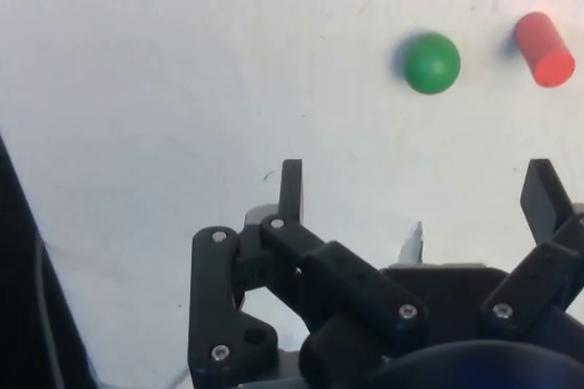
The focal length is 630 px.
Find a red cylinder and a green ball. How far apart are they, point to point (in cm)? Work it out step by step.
Red cylinder: at (549, 60), depth ≈ 44.2 cm
Green ball: at (431, 58), depth ≈ 46.7 cm
Offset across the image ≈ 7.8 cm
Depth offset = 46.7 − 44.2 = 2.5 cm
Total distance = √(offset across the image² + depth offset²) = √(7.8² + 2.5²) = 8.2 cm
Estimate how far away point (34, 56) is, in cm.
49.8
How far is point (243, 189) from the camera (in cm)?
59.5
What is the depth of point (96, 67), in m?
0.505
